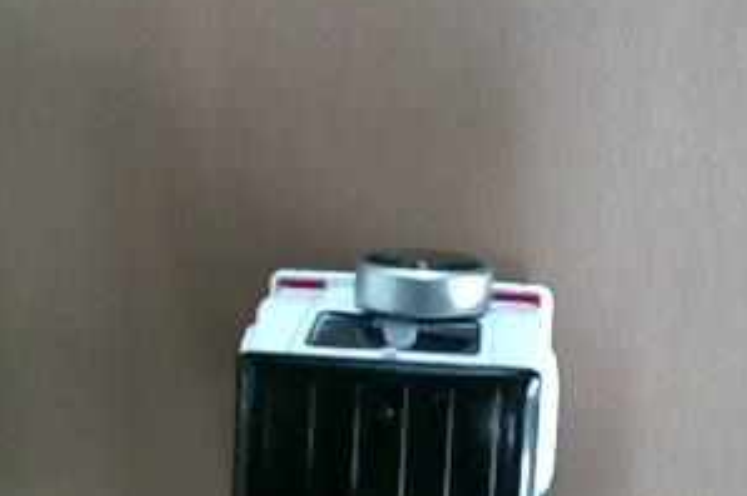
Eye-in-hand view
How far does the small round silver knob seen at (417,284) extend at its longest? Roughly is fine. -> 2 cm.
